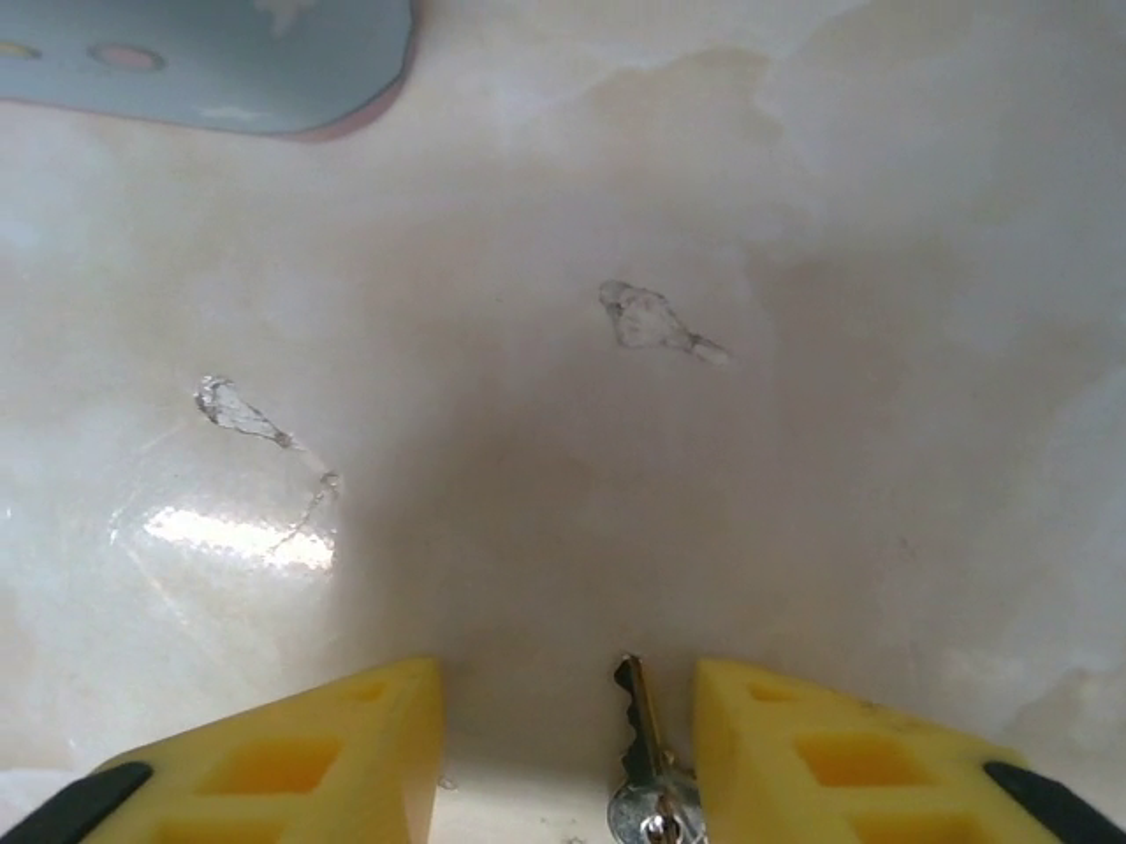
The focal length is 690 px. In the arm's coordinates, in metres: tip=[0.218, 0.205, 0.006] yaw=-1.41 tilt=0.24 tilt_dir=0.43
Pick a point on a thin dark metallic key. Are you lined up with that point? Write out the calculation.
Thin dark metallic key: at (639, 725)
Where the gripper would land: (568, 689)
Offset right in the image ~ 0.010 m
Offset up in the image ~ -0.005 m
Image right, in the arm's axes = (cos(yaw), sin(yaw)) = (cos(-1.41), sin(-1.41)) = (0.160, -0.987)
Image up, in the arm's axes = (-sin(yaw), cos(yaw)) = (0.987, 0.160)
Move = offset right * image right + offset up * image up = 0.010 * (0.160, -0.987) + (-0.005) * (0.987, 0.160) = (-0.003, -0.011) m
New position = tip + move = (0.218, 0.205) + (-0.003, -0.011) = (0.215, 0.194) m
Length of the move = sqrt((-0.003)**2 + (-0.011)**2) = 0.011 m
Lined up (within 0.02 m)? 0.011 < 0.02, so yes
